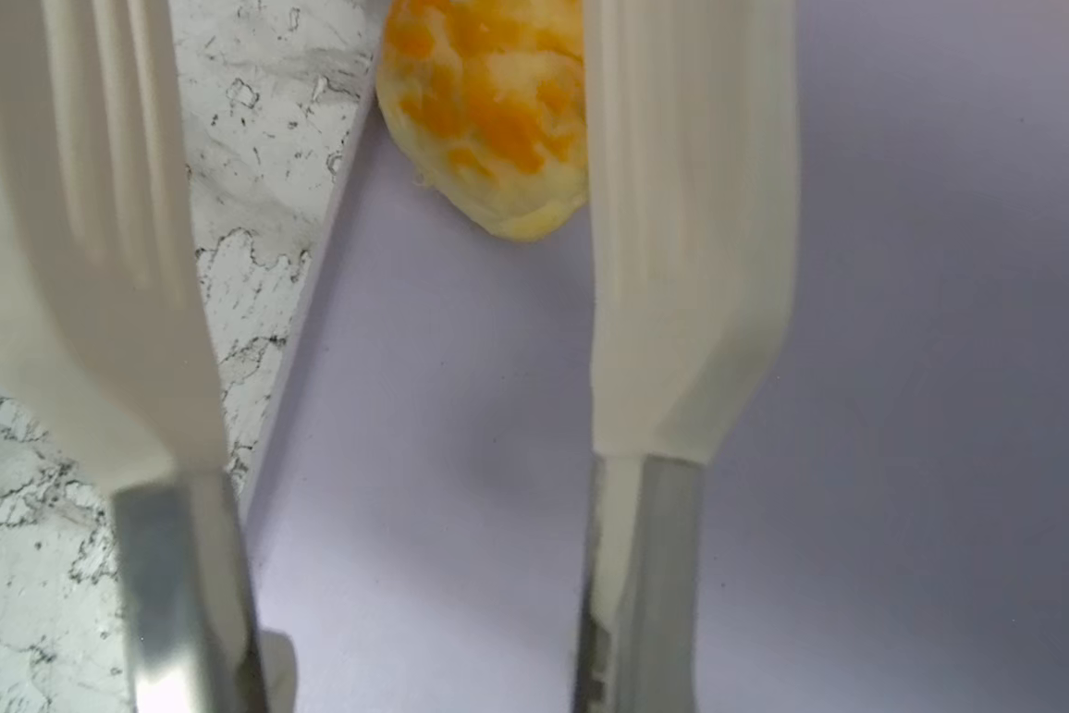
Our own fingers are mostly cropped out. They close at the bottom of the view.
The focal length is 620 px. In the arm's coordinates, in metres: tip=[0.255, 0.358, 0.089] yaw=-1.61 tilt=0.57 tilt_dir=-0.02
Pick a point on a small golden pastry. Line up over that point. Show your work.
Small golden pastry: at (496, 93)
Going straight down, the gripper lands at: (440, 572)
Error right in the image ≈ 0.012 m
Error up in the image ≈ 0.101 m
Image right, in the arm's axes = (cos(yaw), sin(yaw)) = (cos(-1.61), sin(-1.61)) = (-0.039, -0.999)
Image up, in the arm's axes = (-sin(yaw), cos(yaw)) = (0.999, -0.039)
Move = error right × image right + error up × image up = 0.012 × (-0.039, -0.999) + 0.101 × (0.999, -0.039) = (0.100, -0.016) m
Goal = tip + move = (0.255, 0.358) + (0.100, -0.016) = (0.355, 0.342) m
Length of the move = √(0.100² + (-0.016)²) = 0.101 m
Lined up to begin with (within 0.02 m)? 0.101 ≥ 0.02, so no
